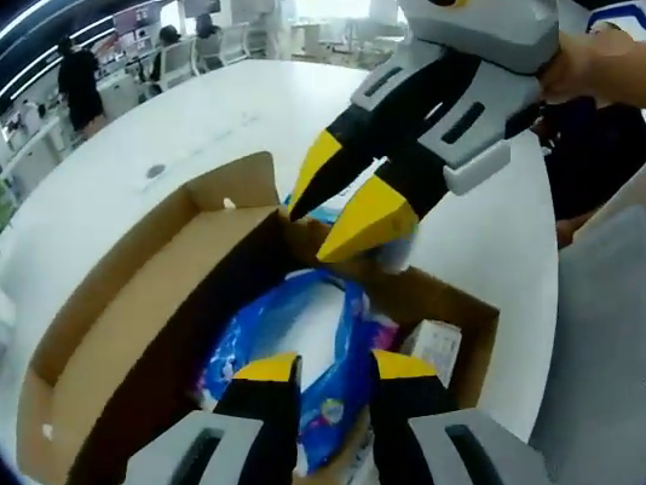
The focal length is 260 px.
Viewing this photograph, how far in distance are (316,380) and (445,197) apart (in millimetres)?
272

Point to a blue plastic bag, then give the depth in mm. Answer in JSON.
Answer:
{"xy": [301, 345], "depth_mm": 153}

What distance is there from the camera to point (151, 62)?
1.88 meters

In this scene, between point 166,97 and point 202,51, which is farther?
point 202,51

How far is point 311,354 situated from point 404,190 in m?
0.11

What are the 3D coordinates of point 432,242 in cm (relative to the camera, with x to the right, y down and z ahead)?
(11.6, 0.0, 25.4)

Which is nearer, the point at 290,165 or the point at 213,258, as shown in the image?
the point at 213,258

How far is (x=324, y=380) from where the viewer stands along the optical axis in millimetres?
122

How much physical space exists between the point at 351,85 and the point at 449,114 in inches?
23.90

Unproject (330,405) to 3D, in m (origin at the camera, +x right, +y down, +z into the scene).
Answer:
(0.003, 0.088, 0.118)

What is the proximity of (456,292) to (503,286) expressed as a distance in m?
0.15

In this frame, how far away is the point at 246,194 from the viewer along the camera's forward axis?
0.19 m

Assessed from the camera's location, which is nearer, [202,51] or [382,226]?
[382,226]

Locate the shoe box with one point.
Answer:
[133,315]

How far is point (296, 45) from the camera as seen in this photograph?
3532mm

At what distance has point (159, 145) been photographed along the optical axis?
0.41 metres

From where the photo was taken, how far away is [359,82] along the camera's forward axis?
597 millimetres

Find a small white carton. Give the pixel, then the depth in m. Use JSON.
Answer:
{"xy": [430, 350], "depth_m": 0.125}

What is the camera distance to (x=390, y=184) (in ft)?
0.32

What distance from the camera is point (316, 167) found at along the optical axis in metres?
0.12
